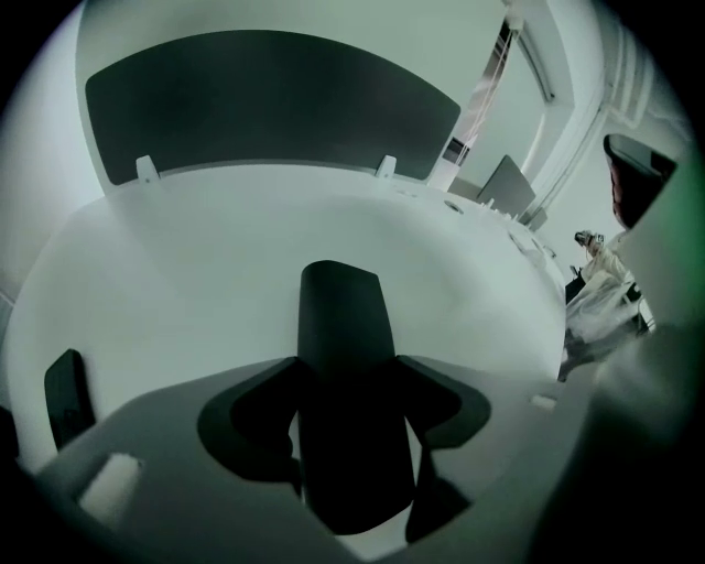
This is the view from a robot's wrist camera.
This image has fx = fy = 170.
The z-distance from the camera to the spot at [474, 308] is 8 in.
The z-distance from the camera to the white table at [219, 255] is 6 in.
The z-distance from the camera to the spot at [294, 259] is 6 in.
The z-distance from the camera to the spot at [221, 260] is 6 in.
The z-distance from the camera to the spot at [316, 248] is 7 in.
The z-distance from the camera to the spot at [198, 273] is 5 in.
